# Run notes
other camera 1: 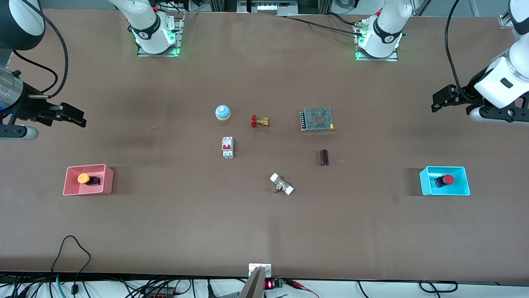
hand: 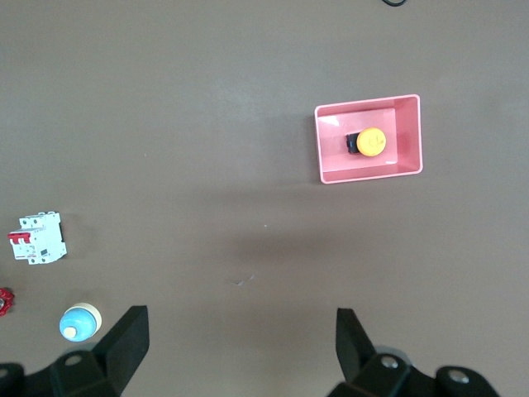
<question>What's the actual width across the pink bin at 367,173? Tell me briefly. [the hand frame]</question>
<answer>The span of the pink bin at 367,173 from edge to edge is 0.149m.</answer>
